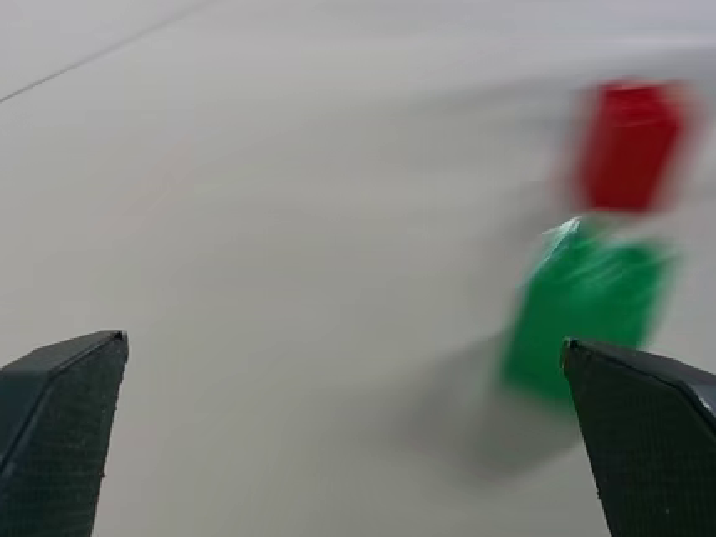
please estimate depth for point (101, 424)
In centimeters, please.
About 8.5 centimeters.
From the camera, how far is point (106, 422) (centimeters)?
Looks like 8.8 centimeters.
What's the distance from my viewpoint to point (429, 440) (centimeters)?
Its depth is about 17.2 centimeters.
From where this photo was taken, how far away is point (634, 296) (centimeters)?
The depth is 17.3 centimeters.
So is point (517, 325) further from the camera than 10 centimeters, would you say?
yes
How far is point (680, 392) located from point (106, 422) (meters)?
I get 0.072 meters.
